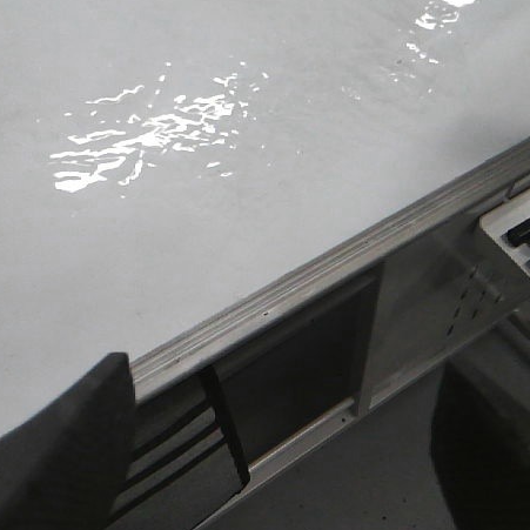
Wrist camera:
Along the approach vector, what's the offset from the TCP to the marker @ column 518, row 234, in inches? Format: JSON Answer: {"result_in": 14.7}
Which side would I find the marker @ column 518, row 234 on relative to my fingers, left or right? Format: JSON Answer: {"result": "right"}
